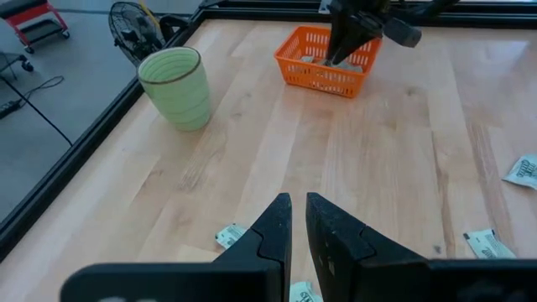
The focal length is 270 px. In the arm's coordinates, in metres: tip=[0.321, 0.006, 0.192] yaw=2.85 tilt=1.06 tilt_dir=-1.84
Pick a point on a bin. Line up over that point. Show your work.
Bin: pixel (331, 70)
Where the gripper would land: below the image
Gap right in the image ~ 0.074 m
Gap up in the image ~ 0.298 m
Image right, in the arm's axes = (cos(yaw), sin(yaw)) = (cos(2.85), sin(2.85)) = (-0.958, 0.287)
Image up, in the arm's axes = (-sin(yaw), cos(yaw)) = (-0.287, -0.958)
Move = gap right * image right + gap up * image up = 0.074 * (-0.958, 0.287) + 0.298 * (-0.287, -0.958) = (-0.156, -0.264) m
Target = tip + move = (0.321, 0.006) + (-0.156, -0.264) = (0.165, -0.258) m
Length of the move = sqrt((-0.156)**2 + (-0.264)**2) = 0.307 m
Lined up to begin with (within 0.02 m)? 0.307 >= 0.02, so no
